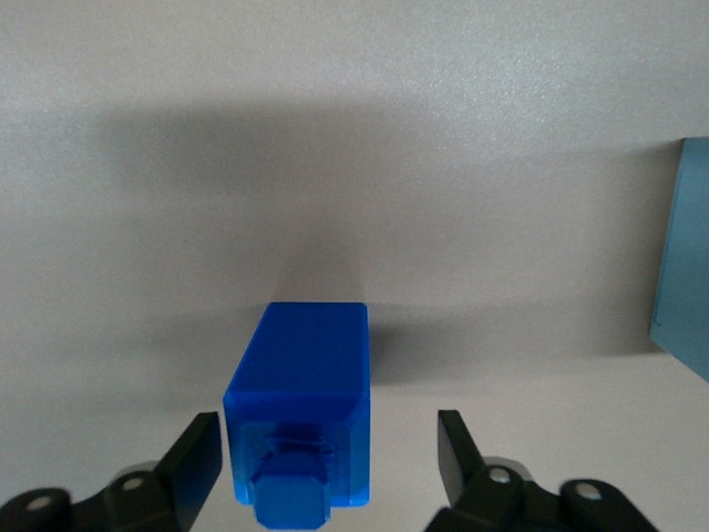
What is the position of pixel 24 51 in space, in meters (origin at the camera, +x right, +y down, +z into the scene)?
(-0.128, -0.082, 0.162)

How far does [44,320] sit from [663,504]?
0.326 meters

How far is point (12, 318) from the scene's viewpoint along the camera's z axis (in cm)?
19.6

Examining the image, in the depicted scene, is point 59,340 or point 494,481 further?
point 59,340

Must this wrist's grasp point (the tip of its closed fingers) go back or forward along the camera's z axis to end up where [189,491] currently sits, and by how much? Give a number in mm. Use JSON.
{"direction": "back", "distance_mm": 38}

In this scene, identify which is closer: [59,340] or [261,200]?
[261,200]

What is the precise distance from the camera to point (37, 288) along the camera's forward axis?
19.1 centimetres

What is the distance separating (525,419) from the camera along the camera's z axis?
21.0 cm

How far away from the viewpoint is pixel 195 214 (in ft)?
0.591

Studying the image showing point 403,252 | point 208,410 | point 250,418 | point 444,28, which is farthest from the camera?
point 208,410

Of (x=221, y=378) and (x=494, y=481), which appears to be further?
(x=221, y=378)

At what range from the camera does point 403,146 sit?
17.1 cm

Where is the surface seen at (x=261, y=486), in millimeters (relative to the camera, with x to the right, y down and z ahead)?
(-27, 61, 118)

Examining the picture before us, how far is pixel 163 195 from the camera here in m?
0.178

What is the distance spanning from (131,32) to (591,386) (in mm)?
250

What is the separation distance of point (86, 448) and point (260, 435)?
148 mm

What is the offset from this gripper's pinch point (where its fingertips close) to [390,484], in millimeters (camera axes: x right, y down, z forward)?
(26, 61, 68)

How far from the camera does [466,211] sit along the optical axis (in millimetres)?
179

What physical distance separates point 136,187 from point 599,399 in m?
0.233

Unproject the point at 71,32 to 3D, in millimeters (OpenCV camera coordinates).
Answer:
(-109, -88, 160)

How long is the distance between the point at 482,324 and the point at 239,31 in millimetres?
157

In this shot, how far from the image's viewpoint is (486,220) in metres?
0.180

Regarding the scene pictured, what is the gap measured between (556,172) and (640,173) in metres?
0.035

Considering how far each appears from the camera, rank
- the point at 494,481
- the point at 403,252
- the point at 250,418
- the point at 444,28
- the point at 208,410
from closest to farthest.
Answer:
the point at 494,481
the point at 250,418
the point at 444,28
the point at 403,252
the point at 208,410

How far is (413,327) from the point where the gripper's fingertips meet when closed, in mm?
59

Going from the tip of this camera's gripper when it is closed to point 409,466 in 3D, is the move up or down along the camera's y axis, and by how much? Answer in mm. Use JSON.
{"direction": "down", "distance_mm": 50}

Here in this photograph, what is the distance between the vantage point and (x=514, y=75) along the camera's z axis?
16.3 cm
